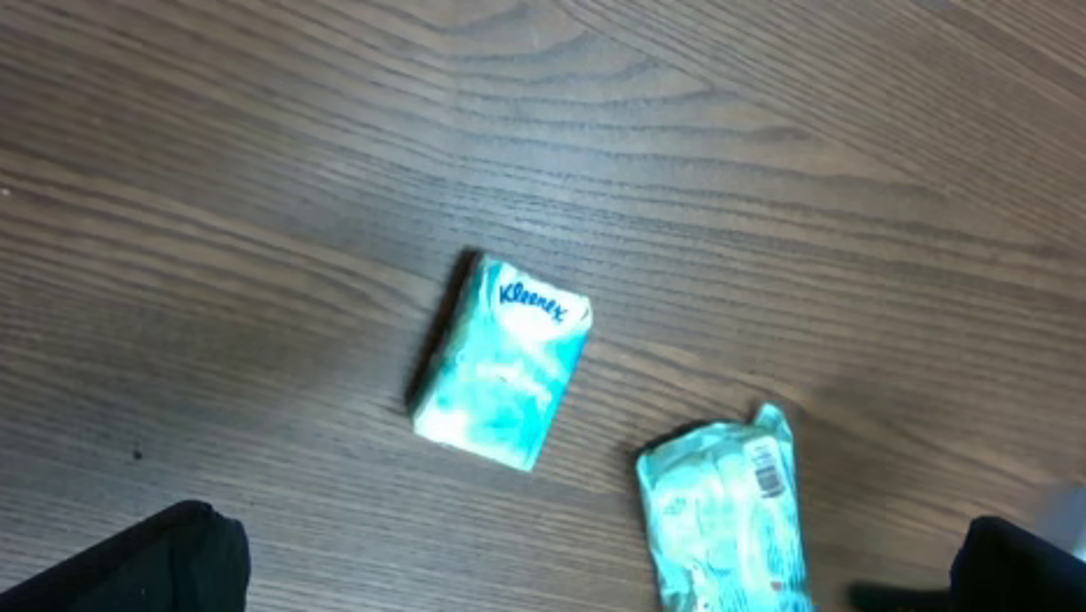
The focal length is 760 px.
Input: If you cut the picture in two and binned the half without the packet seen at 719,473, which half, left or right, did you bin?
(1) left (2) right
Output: (1)
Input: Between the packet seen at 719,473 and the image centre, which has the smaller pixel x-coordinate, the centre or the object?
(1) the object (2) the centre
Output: (2)
